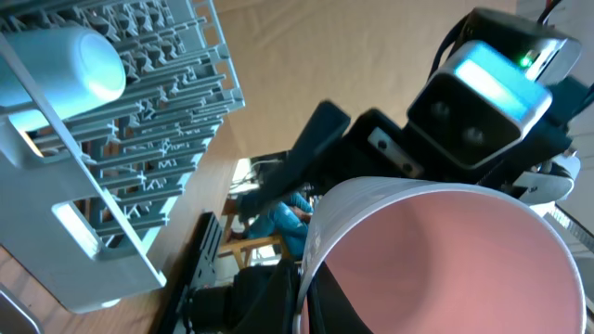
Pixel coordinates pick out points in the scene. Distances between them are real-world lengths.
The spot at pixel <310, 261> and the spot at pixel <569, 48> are 8.6in apart.
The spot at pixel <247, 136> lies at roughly 36.1in from the camera.
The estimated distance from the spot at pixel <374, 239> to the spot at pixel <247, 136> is 32.0in.
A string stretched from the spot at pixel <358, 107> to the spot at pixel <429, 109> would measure 29.6in.
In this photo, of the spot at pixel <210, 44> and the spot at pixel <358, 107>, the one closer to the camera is the spot at pixel <210, 44>.
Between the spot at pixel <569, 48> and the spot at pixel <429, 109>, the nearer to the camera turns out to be the spot at pixel <429, 109>.
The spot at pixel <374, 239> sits 5.4in from the camera.
